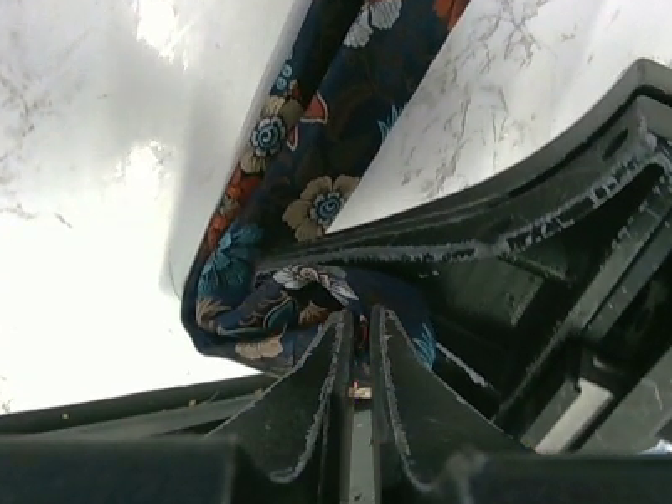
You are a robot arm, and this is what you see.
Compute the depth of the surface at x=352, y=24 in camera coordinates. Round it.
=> About 7 in from the camera.
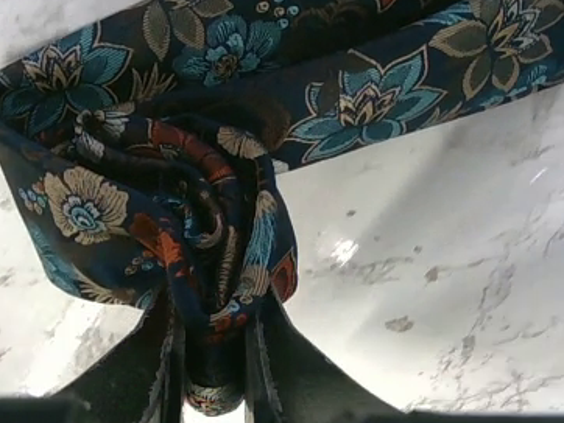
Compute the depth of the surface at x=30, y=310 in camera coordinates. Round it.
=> About 8 in from the camera.
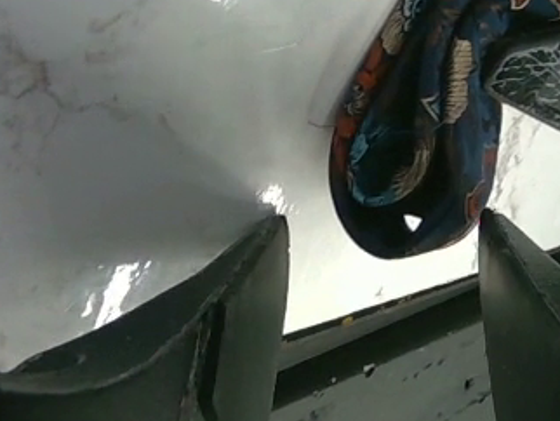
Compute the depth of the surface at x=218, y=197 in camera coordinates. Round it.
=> About 5 in from the camera.
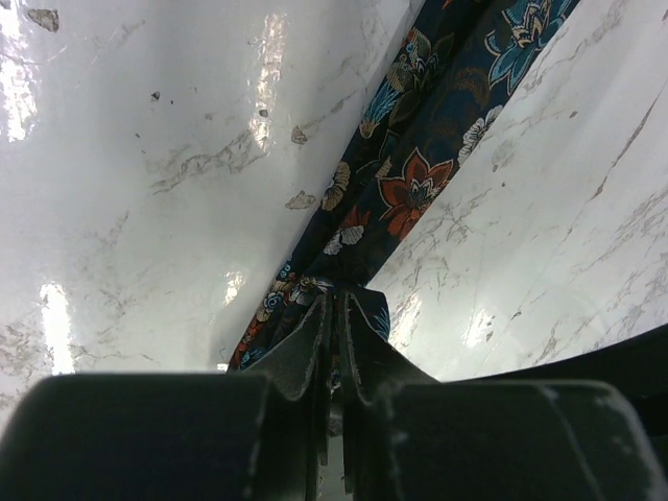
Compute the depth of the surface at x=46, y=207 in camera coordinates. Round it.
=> About 5 in from the camera.
